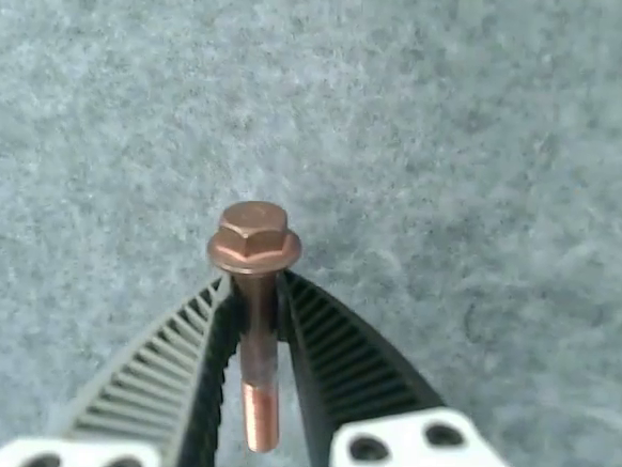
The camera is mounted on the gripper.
What depth does the camera see the copper bolt @ (254, 248) at? [inches] Reply in plain English.
4.3 inches from the camera.

Checking: how far is pixel (317, 181) from my camera right now? [inches] Reply in plain English.
Looks like 6.5 inches.

Say the depth of pixel (357, 451). [inches] Reply in plain English.
Depth: 3.0 inches.

At what distance from the camera does pixel (278, 2) appear? [inches] Reply in plain English.
Roughly 6.4 inches from the viewpoint.

How far is pixel (357, 451) to pixel (201, 406)? [inches] Reply in plain English.
Just about 1.2 inches.

In this image, which is closer: pixel (201, 406) or pixel (324, 273)? Reply in plain English.
Pixel (201, 406).

So how far is the copper bolt @ (254, 248) from pixel (80, 65)? [inches] Reply in plain English.
Straight line: 4.1 inches.

